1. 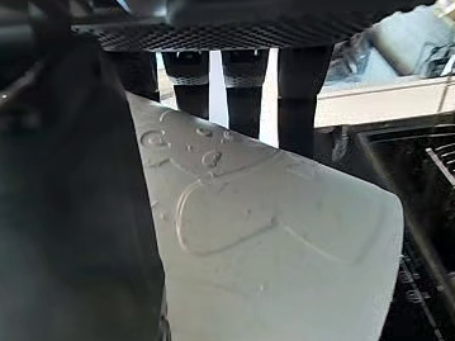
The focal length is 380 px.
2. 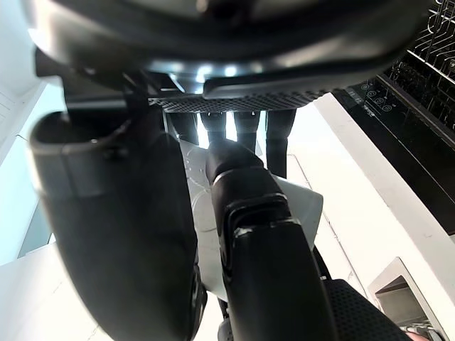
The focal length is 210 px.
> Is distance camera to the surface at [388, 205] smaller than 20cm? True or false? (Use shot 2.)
false
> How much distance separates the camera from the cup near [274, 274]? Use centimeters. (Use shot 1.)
8.4cm
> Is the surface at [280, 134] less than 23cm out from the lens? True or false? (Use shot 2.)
true
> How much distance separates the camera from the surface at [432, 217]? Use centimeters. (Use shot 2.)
27.9cm
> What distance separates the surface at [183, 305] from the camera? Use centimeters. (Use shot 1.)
8.3cm
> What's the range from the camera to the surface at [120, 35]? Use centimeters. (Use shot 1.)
7.7cm
